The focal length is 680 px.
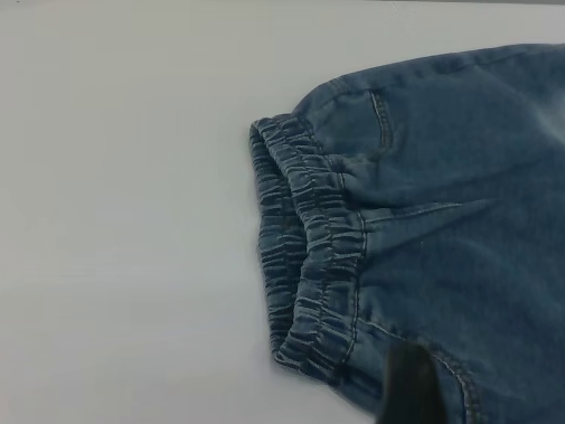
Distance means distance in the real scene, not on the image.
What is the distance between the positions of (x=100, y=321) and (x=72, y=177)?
140 mm

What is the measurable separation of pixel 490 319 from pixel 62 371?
0.30 metres

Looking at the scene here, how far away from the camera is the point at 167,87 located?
0.65m

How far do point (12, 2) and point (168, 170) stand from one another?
27.3cm

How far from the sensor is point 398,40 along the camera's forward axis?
711mm

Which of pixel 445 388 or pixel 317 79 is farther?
pixel 317 79

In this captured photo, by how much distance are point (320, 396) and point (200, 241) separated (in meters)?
0.16

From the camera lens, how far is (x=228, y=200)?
0.57 meters

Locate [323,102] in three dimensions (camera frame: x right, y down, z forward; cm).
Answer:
(3.7, -9.7, 61.2)

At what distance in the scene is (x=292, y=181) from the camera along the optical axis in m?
0.54

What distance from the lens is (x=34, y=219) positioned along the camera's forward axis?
54.6 centimetres

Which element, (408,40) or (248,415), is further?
(408,40)

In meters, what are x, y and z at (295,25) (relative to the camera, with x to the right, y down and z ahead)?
(0.014, -0.192, 0.716)

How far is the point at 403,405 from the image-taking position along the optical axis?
0.10 metres

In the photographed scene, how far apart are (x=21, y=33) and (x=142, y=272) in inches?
12.03

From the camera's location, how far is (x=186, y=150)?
1.963ft

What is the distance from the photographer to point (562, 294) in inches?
19.09

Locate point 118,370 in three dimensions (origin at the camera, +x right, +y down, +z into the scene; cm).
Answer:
(-11.1, 10.8, 47.0)

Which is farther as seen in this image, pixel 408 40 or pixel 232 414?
pixel 408 40

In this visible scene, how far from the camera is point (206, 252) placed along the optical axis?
533mm

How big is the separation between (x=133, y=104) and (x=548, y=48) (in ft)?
1.29
